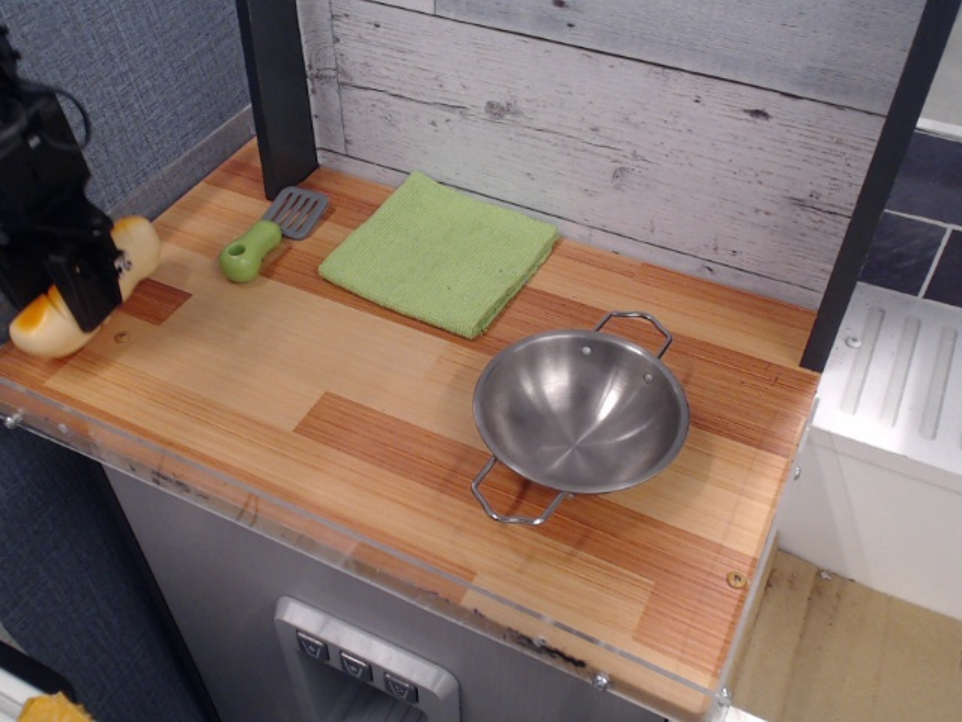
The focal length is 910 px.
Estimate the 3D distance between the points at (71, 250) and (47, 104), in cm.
6.5
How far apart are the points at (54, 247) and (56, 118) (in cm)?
5.9
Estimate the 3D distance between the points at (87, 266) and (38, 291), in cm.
5.9
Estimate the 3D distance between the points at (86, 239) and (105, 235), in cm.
1.9
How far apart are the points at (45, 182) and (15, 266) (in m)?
0.058
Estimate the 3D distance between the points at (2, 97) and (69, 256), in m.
0.072
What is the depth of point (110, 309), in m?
0.462
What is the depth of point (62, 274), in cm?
42.1
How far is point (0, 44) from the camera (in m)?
0.385
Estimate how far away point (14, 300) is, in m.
0.458
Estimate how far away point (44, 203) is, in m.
0.418
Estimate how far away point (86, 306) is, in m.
0.437
